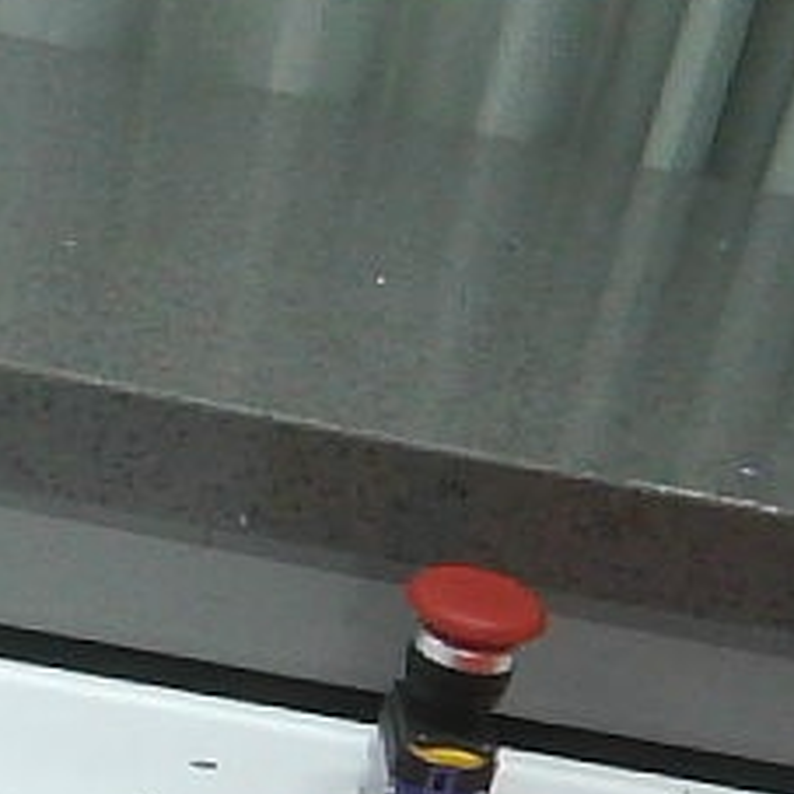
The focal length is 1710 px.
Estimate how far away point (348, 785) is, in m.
0.520
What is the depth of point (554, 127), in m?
1.129
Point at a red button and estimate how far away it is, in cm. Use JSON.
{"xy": [470, 606], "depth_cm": 46.2}
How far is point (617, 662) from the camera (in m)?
0.551
